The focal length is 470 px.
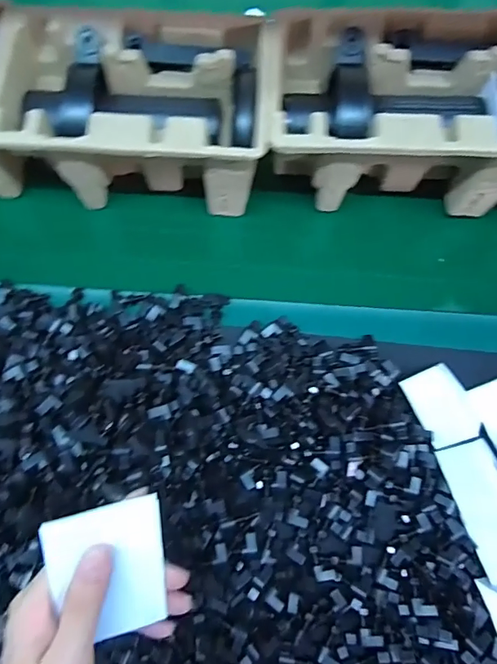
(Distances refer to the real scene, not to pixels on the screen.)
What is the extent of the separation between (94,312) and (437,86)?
0.357 metres

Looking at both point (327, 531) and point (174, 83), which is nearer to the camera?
point (327, 531)

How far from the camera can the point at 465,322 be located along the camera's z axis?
46.1 centimetres

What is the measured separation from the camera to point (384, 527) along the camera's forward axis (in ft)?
1.250

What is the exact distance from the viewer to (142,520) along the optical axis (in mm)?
251

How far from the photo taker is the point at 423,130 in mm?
379

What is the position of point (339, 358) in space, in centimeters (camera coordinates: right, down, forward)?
(7.6, 2.3, 41.3)

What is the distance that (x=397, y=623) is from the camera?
14.02 inches

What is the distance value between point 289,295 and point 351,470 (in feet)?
0.823

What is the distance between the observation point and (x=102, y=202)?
45.4cm

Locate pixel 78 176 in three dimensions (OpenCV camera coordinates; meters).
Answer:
(-0.153, -0.139, 0.414)

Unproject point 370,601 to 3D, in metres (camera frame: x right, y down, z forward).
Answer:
(0.089, 0.200, 0.359)

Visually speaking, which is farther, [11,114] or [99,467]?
[11,114]

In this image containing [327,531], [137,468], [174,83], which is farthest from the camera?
[174,83]

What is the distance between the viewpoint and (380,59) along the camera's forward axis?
41.5 centimetres

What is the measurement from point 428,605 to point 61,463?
0.932 ft

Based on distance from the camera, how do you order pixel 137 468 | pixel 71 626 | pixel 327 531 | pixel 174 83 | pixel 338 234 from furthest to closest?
pixel 338 234 > pixel 174 83 > pixel 327 531 > pixel 137 468 > pixel 71 626

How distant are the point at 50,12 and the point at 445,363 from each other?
0.457m

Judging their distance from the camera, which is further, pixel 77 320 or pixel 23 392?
pixel 77 320

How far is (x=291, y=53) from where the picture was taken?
429 mm

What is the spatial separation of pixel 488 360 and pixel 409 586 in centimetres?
19.6

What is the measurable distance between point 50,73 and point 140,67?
0.095 m

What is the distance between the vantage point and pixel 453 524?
1.218ft
